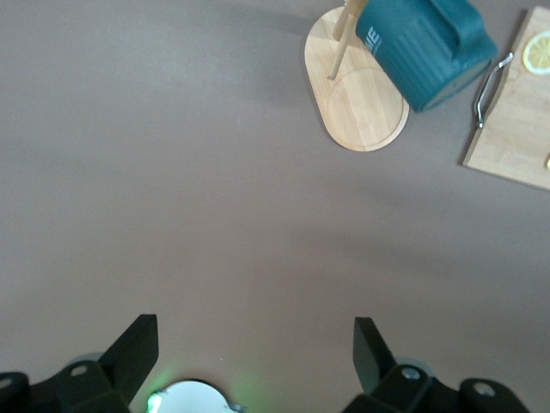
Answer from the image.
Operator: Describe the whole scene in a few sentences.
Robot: The view looks down on a mostly bare, grey-brown surface, with a blue ribbed mug on a light wooden stand near the top. To its right, a wooden board with a metal handle and a yellow lemon slice on it is partly cut off by the edge. Two black gripper fingers come in from the bottom, with a rounded white object and a faint green glow between them.
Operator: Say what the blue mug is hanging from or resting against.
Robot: The blue mug is on a light wooden stand with pegs.
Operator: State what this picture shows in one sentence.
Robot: A robot gripper's view of a plain greyish surface with a blue mug on a wooden stand and part of a wooden board with a metal handle near the top right.
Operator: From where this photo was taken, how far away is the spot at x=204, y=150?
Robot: 22.1 inches
